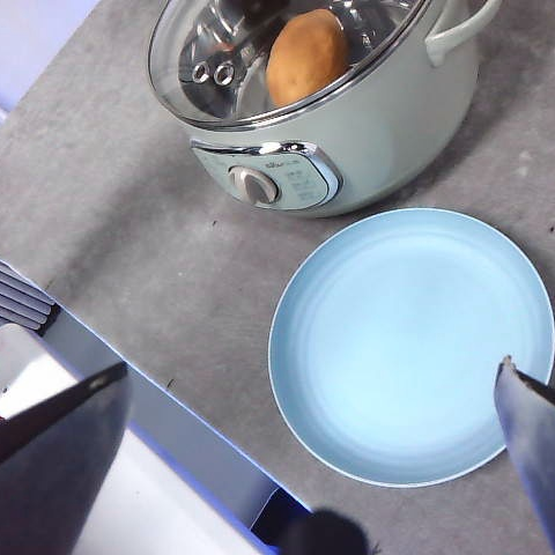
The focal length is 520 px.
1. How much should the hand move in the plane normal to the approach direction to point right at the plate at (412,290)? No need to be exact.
7 centimeters to the right / 8 centimeters down
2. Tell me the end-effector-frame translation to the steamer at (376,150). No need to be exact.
4 centimeters to the right / 2 centimeters up / 26 centimeters forward
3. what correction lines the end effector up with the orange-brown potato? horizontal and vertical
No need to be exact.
0 centimeters to the left / 9 centimeters up
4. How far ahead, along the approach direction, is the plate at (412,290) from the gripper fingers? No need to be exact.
about 25 centimeters
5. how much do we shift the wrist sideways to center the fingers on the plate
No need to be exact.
7 centimeters to the right
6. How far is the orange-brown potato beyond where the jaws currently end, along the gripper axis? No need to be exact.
about 32 centimeters
